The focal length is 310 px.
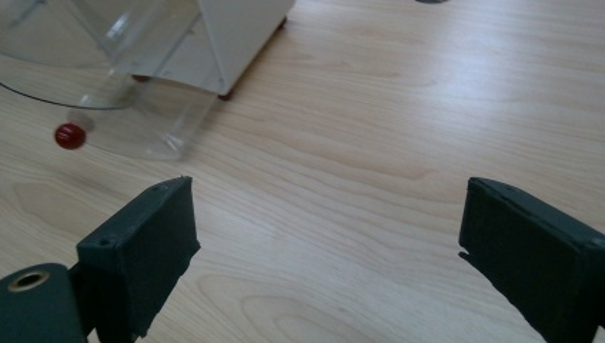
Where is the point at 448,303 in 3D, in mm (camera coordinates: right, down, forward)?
(77, 70, 162)

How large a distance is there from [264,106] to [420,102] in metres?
0.129

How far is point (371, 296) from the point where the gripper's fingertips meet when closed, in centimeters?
8.7

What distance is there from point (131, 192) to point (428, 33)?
30.5 centimetres

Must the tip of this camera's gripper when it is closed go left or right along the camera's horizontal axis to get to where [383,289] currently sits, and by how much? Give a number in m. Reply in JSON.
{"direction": "right", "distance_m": 0.035}

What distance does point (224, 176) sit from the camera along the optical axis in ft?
0.734

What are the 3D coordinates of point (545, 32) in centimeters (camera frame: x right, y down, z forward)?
(23.2, -13.2, 29.3)

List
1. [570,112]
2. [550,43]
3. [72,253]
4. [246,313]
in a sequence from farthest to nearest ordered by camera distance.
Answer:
[550,43], [570,112], [72,253], [246,313]

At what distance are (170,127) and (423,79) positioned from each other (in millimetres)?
219

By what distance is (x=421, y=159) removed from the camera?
0.716 feet

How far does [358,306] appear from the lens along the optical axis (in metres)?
0.165

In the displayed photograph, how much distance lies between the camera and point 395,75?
275mm

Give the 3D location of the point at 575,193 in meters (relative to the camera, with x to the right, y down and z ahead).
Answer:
(0.172, 0.014, 0.193)

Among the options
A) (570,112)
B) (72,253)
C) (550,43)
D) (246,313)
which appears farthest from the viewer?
(550,43)

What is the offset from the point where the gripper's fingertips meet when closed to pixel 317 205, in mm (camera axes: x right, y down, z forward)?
(1, 16, 91)

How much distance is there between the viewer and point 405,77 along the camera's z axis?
272 millimetres

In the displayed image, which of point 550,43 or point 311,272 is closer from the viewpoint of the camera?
point 311,272

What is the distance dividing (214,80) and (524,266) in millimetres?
235

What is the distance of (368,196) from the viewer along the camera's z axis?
20.4 cm

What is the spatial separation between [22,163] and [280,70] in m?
0.227

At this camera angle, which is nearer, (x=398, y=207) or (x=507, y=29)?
(x=398, y=207)

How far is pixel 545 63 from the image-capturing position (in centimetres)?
26.7

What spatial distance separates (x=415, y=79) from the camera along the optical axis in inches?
10.60

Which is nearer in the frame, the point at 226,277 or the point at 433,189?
the point at 226,277

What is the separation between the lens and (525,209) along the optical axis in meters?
0.073

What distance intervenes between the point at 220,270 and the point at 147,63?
240mm

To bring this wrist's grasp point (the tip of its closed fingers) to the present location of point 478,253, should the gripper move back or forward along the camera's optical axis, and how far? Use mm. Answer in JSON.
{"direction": "back", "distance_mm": 24}
